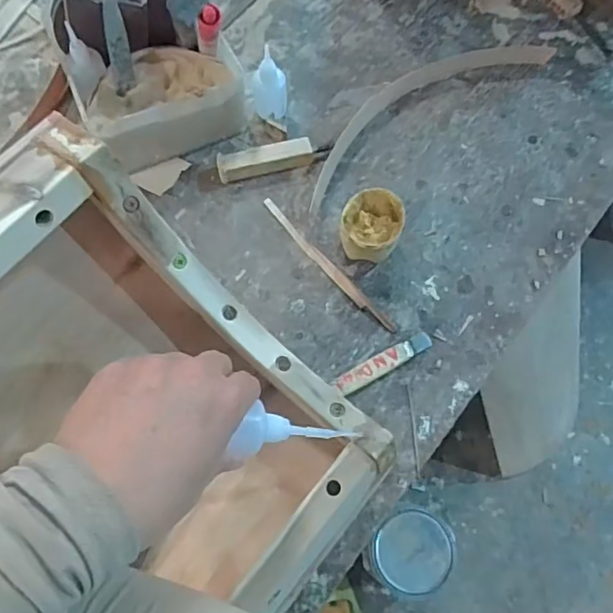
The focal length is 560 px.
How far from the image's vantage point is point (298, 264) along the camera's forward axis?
21.32 inches

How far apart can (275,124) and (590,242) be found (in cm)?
118.8

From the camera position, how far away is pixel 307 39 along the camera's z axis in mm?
645

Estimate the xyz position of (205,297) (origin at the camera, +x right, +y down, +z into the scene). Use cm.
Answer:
(-6.6, -0.6, 36.4)

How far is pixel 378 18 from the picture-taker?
656mm

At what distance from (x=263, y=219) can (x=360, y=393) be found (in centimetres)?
19.6

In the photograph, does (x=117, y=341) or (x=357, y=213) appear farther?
(x=357, y=213)

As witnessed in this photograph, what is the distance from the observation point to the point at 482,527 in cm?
123.9

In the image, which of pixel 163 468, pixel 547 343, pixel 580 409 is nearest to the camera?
pixel 163 468

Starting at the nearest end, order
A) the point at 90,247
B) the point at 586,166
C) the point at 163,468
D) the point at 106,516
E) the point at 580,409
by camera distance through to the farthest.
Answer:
the point at 106,516 → the point at 163,468 → the point at 90,247 → the point at 586,166 → the point at 580,409

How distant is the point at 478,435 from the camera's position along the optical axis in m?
1.278

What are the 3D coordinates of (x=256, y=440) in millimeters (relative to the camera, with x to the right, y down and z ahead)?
(-29, 77, 321)

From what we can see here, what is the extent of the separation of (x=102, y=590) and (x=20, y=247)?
17.3 cm

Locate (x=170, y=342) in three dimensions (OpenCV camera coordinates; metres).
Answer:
(-0.096, 0.025, 0.396)

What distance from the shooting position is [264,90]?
0.567 metres

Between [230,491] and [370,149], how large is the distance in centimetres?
37.7

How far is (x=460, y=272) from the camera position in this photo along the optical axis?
0.541m

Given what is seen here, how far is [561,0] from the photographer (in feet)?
2.153

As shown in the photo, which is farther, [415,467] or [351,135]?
[351,135]

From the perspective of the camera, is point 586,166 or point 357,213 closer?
point 357,213

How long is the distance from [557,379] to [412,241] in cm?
65.2

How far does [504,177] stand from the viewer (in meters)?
0.579

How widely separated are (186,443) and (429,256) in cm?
36.8
